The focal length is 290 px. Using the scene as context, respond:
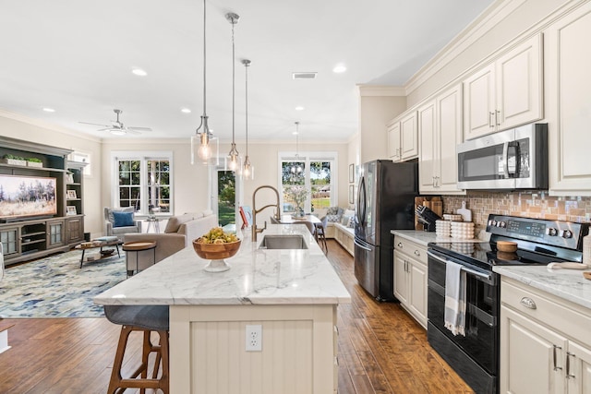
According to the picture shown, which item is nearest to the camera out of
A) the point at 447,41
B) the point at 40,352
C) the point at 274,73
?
the point at 40,352

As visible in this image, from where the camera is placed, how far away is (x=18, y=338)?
2633 mm

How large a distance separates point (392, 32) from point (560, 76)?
5.12 ft

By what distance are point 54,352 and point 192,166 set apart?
596 centimetres

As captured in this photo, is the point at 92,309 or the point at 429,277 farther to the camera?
the point at 92,309

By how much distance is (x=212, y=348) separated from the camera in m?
1.30

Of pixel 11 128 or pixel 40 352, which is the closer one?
pixel 40 352

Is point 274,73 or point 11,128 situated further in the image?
point 11,128

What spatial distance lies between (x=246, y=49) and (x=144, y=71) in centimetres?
148

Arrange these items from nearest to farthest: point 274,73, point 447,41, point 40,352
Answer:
point 40,352
point 447,41
point 274,73

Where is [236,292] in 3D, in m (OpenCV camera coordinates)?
(-0.26, 0.43, 1.31)

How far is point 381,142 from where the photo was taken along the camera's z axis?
4.27 m

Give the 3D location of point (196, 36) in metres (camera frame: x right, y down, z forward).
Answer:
(-0.97, -1.57, 2.86)

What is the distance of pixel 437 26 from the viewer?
2.73 meters

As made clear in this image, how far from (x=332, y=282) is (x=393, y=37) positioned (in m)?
2.60

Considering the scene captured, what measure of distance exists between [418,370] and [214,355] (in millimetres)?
1628

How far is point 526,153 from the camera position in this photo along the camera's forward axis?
1.84m

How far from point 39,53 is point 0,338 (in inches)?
113

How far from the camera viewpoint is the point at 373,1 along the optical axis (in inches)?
92.7

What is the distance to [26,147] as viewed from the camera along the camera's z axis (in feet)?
17.8

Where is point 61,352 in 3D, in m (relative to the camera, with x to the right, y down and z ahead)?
(-1.92, 1.28, 2.40)

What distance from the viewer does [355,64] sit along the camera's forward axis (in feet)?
11.5

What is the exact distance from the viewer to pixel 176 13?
249 cm
